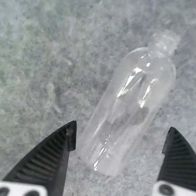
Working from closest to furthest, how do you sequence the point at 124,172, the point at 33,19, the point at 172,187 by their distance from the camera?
the point at 172,187
the point at 33,19
the point at 124,172

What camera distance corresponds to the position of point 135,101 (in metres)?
0.168

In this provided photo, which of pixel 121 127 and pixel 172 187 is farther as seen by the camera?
pixel 121 127

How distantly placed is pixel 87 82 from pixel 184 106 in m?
0.096

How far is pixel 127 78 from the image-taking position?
0.526ft

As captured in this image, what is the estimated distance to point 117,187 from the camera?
196 mm

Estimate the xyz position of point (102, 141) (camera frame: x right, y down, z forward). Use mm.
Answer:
(4, 42, 176)

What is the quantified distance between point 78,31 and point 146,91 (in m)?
0.078

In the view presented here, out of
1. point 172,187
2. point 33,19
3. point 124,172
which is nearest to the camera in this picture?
point 172,187

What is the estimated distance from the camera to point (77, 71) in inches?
6.00

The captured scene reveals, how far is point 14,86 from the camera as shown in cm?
15.0

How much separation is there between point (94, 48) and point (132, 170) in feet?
0.424

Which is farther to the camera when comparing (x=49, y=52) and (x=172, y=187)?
(x=49, y=52)

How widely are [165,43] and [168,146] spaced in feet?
0.293

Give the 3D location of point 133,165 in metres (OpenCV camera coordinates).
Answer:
(0.036, 0.070, 0.190)

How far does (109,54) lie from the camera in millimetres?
152

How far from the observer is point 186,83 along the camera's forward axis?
17.0 centimetres

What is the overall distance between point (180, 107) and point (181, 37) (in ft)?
0.211

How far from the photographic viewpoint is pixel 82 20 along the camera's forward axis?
0.141 meters

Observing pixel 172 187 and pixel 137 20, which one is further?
pixel 137 20

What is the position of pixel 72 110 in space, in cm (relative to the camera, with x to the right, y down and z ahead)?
(-2.2, 1.1, 16.2)

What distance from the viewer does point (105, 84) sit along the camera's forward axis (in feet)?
0.522
